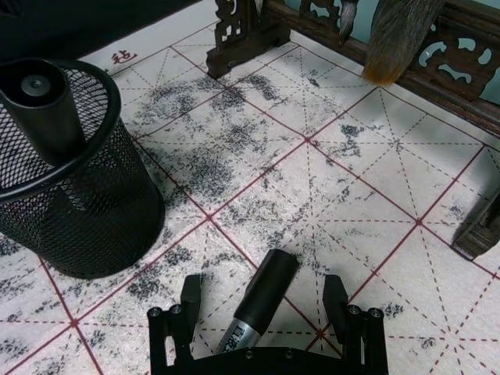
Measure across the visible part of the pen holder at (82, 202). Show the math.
Actual size ~ 12.5 cm
Edges: (82, 62), (82, 277)
Size in the image = 277 - 62 = 215 px
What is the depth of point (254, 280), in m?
0.18
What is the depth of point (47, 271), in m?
0.20
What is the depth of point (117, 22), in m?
0.37
